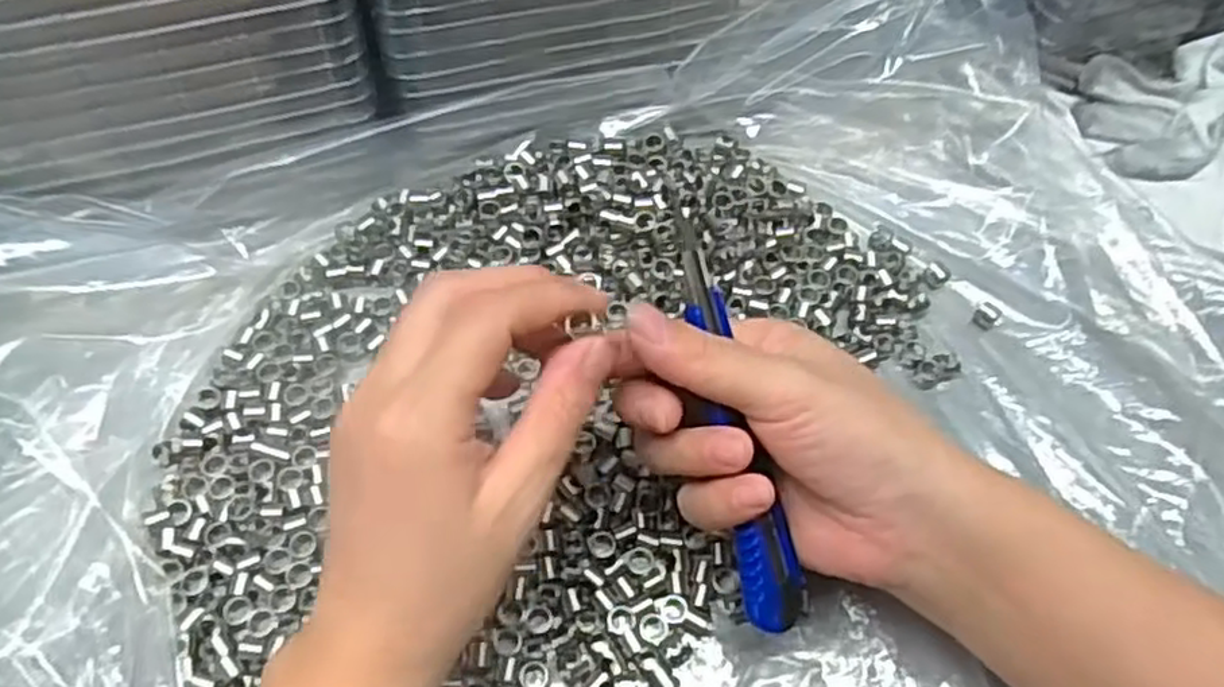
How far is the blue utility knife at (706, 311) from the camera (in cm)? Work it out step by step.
Edge pixels: (677, 221), (793, 626)
Actual span across the view ≈ 13.8 cm
Span in pixels = √((793 - 677)² + (626 - 221)²) = 421 px
Focal length ≈ 890 px
Distance = focal length · actual span / span in pixels = 890 · 13.8 / 421 = 29.2 cm
